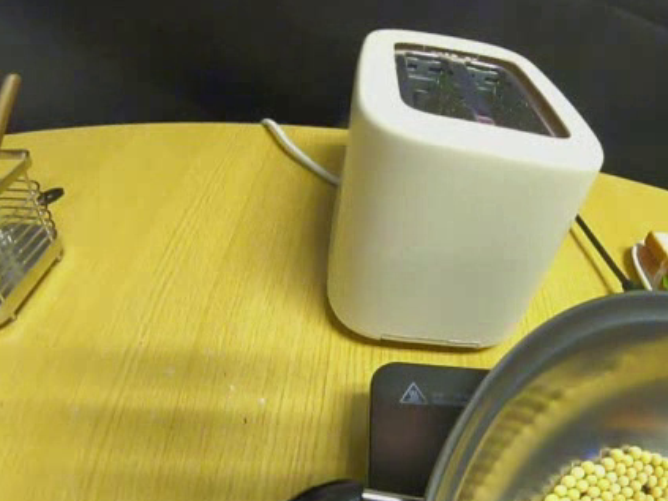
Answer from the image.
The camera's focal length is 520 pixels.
Please report the distance between the lens and the induction cooktop near [416, 414].
Answer:
198 mm.
Tell me: the point at [38, 155] or the point at [71, 100], which is nearer the camera?
Answer:
The point at [38, 155].
Depth of the point at [76, 323] from the viewer?
Answer:
268 mm.
Need depth of the point at [112, 473] from the camera.
Answer:
195 mm.
